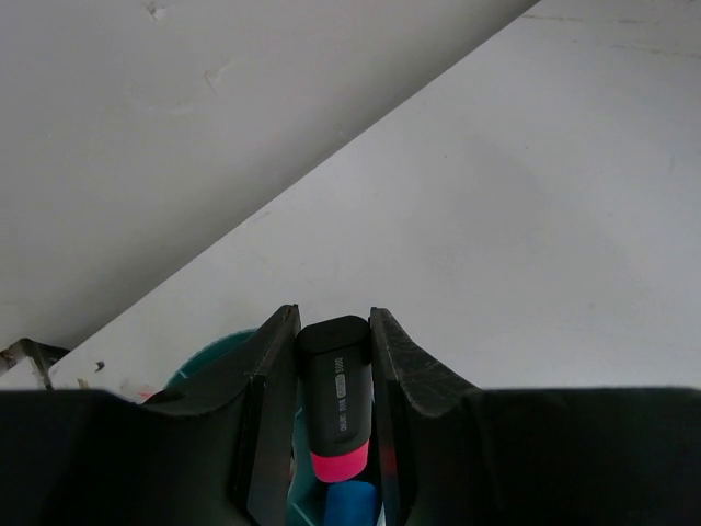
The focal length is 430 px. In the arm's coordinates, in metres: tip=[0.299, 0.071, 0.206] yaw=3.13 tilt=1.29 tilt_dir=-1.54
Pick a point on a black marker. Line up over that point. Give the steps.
Black marker: pixel (334, 396)
Going straight down, the gripper lands at: (387, 387)
Error right in the image ≈ -0.002 m
Error up in the image ≈ -0.027 m
Image right, in the arm's axes = (cos(yaw), sin(yaw)) = (cos(3.13), sin(3.13)) = (-1.000, 0.012)
Image up, in the arm's axes = (-sin(yaw), cos(yaw)) = (-0.012, -1.000)
Move = error right × image right + error up × image up = -0.002 × (-1.000, 0.012) + (-0.027) × (-0.012, -1.000) = (0.002, 0.027) m
Goal = tip + move = (0.299, 0.071) + (0.002, 0.027) = (0.301, 0.098) m
Length of the move = √(0.002² + 0.027²) = 0.027 m
Lined up already (within 0.02 m)? 0.027 ≥ 0.02, so no
